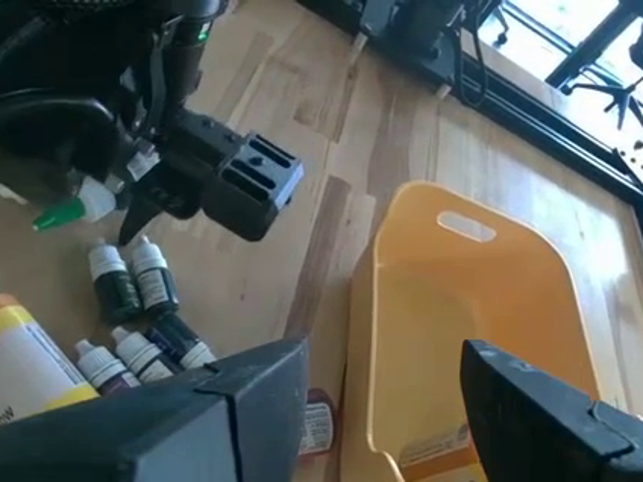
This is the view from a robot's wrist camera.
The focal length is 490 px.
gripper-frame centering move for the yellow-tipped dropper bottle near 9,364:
148 mm left, then 50 mm down
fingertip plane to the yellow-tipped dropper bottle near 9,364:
78 mm
